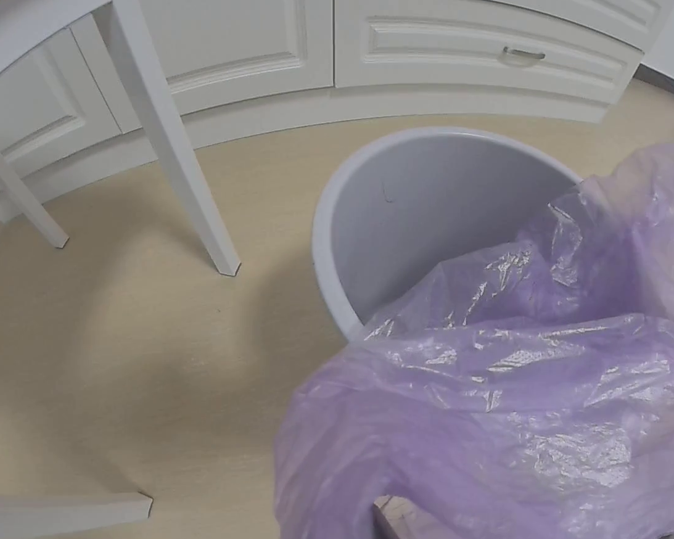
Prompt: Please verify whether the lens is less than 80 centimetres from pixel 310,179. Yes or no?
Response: yes

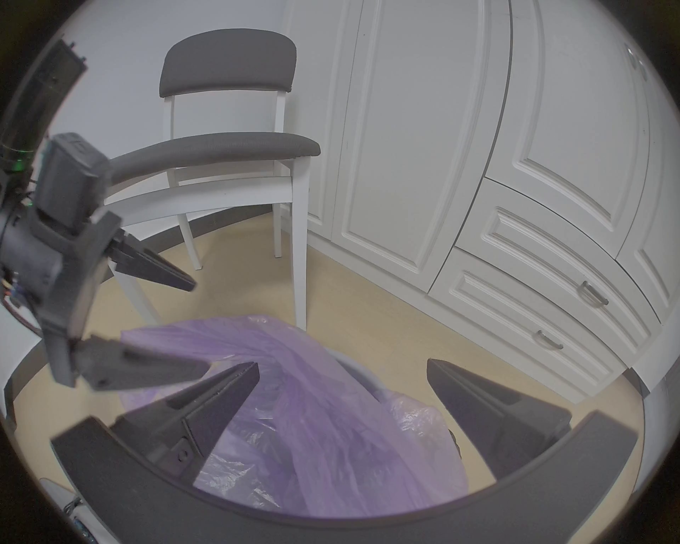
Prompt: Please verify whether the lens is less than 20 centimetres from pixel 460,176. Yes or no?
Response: no

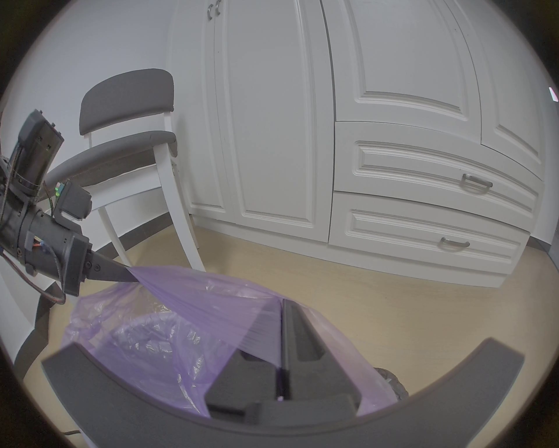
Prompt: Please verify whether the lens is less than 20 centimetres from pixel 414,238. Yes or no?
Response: no

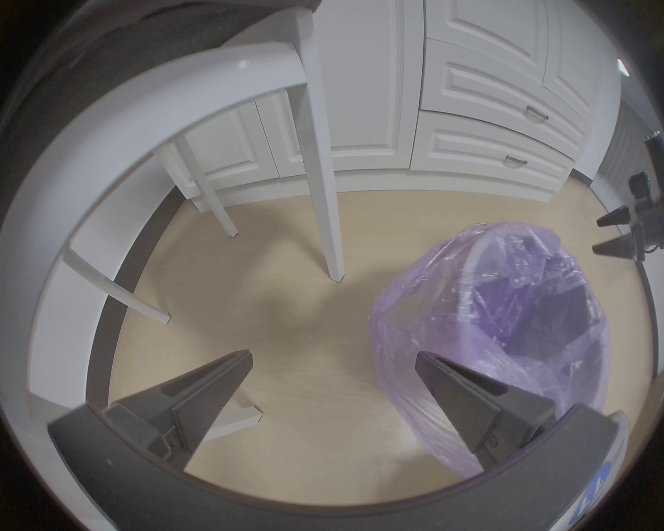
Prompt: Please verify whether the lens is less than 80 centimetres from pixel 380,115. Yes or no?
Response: yes

